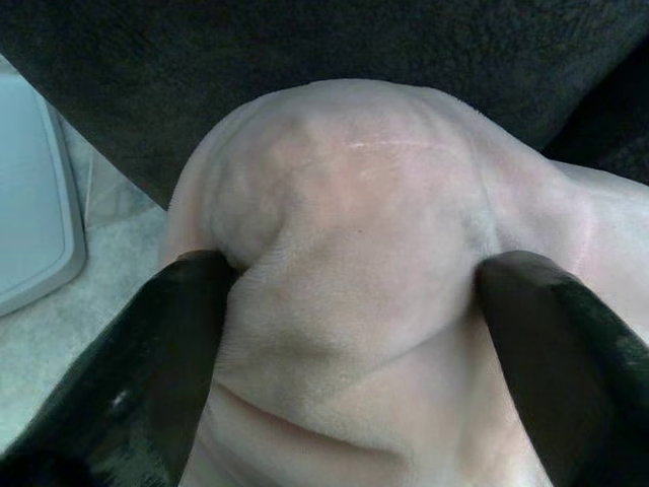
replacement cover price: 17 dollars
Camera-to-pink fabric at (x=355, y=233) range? around 75 mm
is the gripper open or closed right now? the gripper is open, with its two fingers spread apart.
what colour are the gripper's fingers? black
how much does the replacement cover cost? the replacement cover costs 17 dollars.
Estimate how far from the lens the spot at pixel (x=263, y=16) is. around 91 mm
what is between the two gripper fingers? a soft, pale pink fabric-like thing
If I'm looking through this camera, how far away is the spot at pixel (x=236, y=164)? around 81 mm
